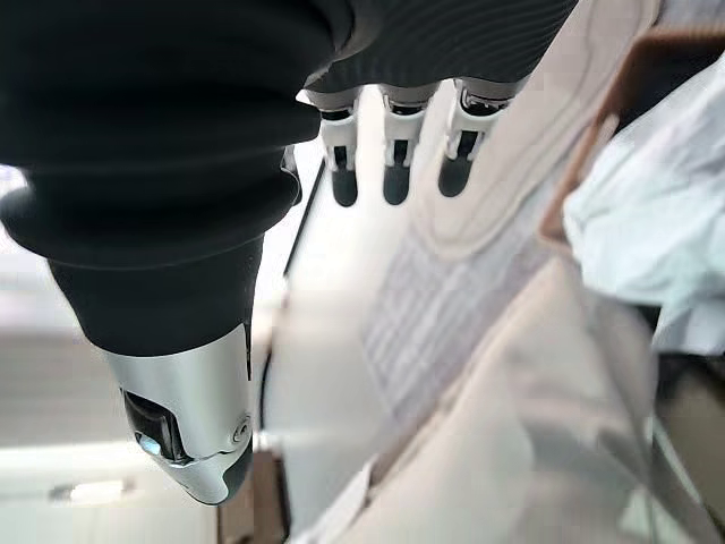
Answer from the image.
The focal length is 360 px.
Q: How far away does the spot at pixel (110, 273) sit from the point where this was shot?
A: 6cm
Q: Work out how far the spot at pixel (622, 411) is from the spot at pixel (110, 273).
A: 46cm
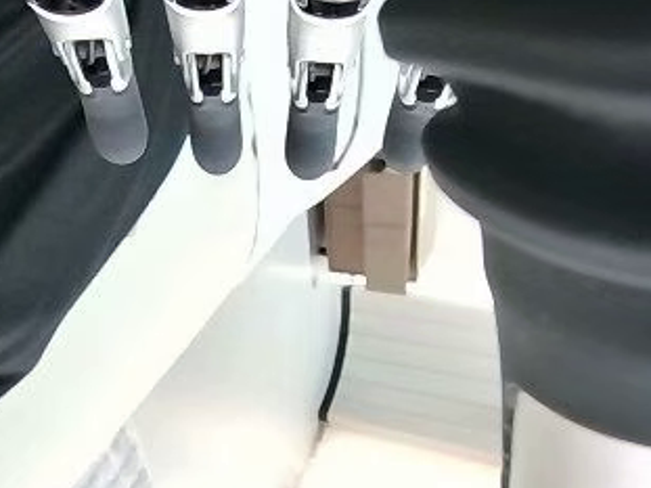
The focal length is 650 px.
Q: How far away does the spot at pixel (216, 38) sit from the point where this was shot?
A: 15cm
Q: Work out how far the spot at pixel (505, 319) is from the spot at pixel (21, 338).
A: 22cm
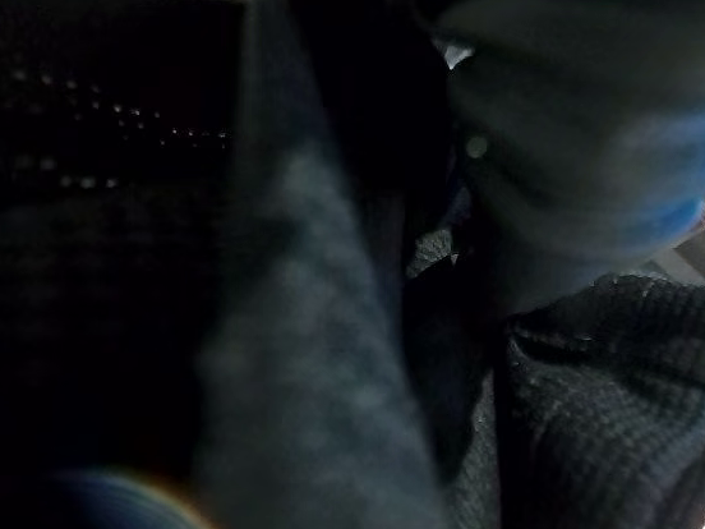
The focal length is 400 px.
Q: How far away does the spot at pixel (295, 92) sit from the point where this was shot?
A: 6cm
Q: Work out how far the spot at pixel (239, 493) is from the spot at pixel (568, 210).
A: 7cm
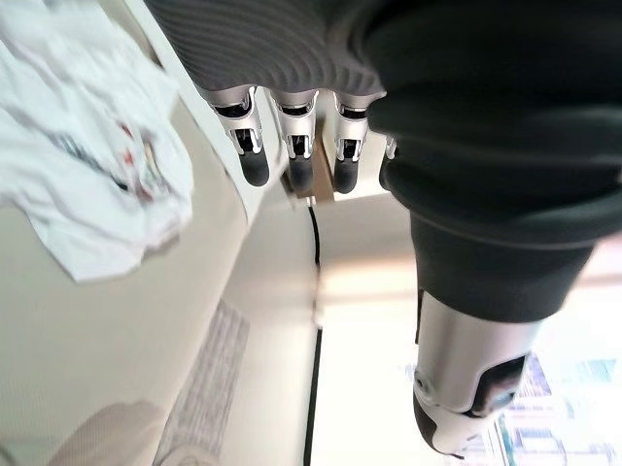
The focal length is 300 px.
Q: How far away does the spot at pixel (439, 188) sit from the point where this was shot?
A: 6cm
Q: Work out how far the spot at pixel (410, 195) is from the spot at pixel (110, 260).
A: 38cm
